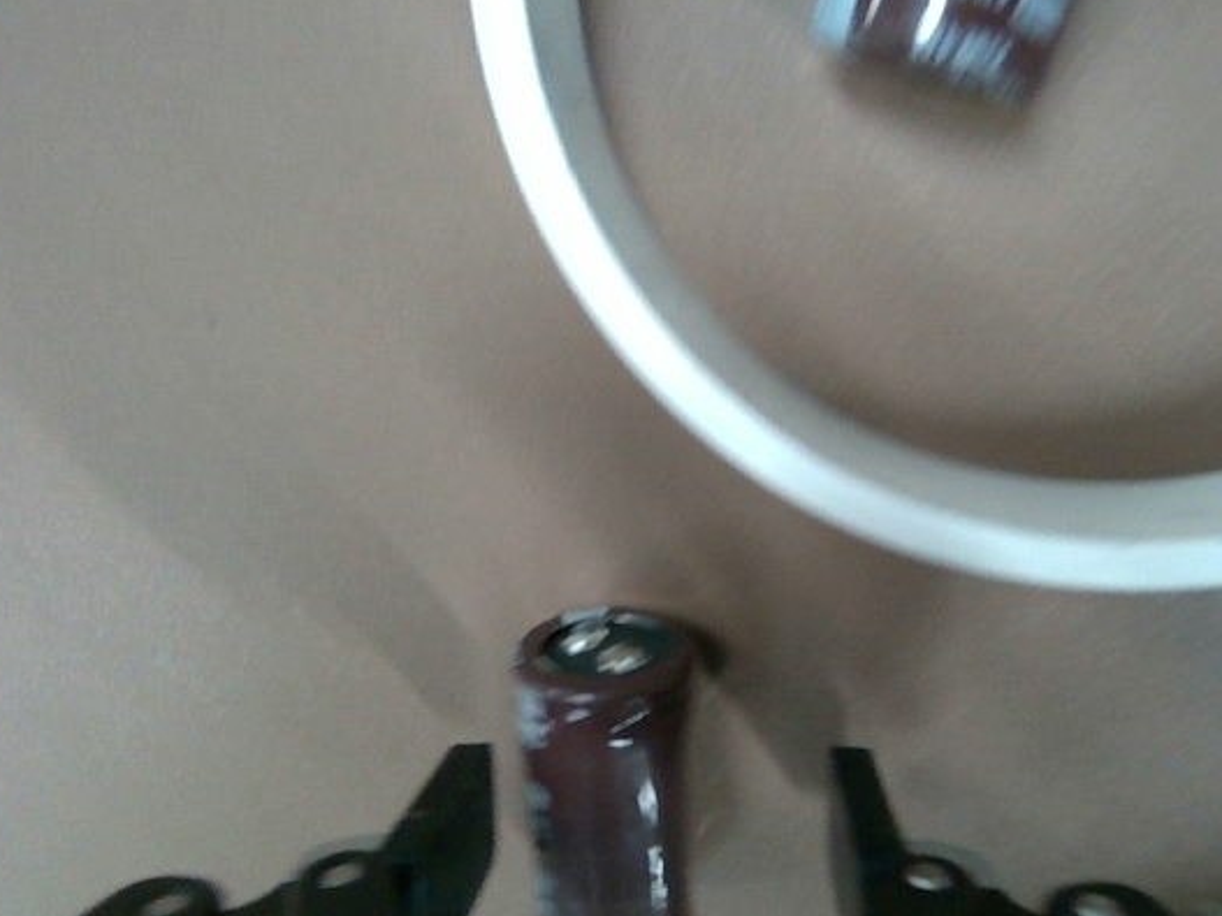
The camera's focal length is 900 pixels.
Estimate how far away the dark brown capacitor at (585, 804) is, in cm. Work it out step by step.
Physical span ≈ 2.7 cm
Opposite edges: (524, 797), (687, 816)
Span in the image = √((687 − 524)² + (816 − 797)²) = 164 px
Distance from the camera = focal length × physical span ÷ span in the image = 900 × 2.7 ÷ 164 = 14.8 cm
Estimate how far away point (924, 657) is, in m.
0.15
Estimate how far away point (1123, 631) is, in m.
0.14
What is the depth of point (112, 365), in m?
0.17
